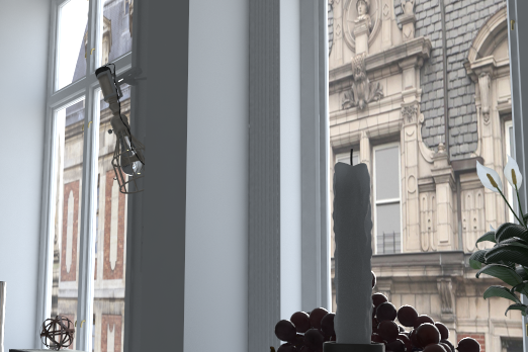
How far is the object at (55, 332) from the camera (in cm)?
380.8
